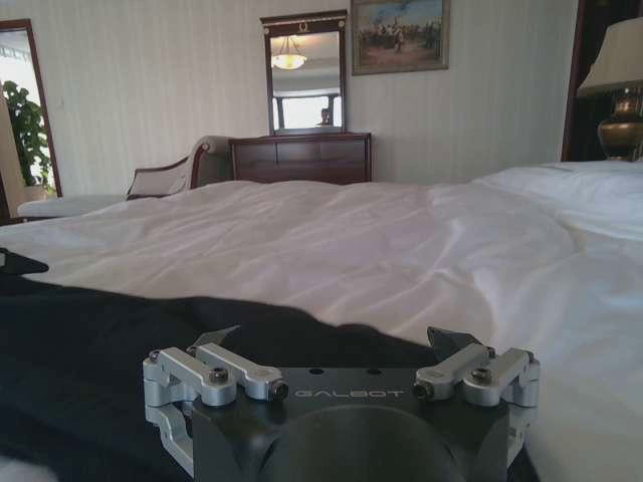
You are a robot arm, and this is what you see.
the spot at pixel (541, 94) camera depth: 321.6cm
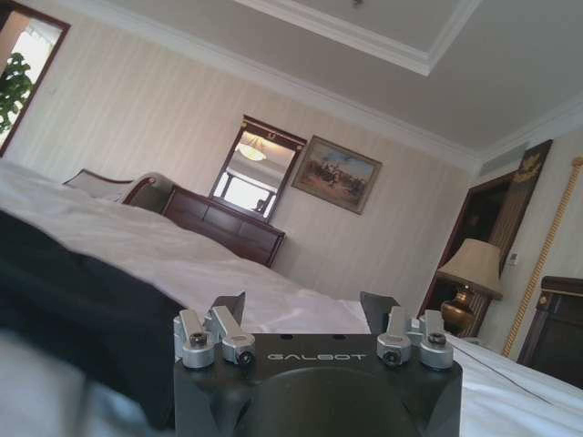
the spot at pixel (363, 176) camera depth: 384.0cm
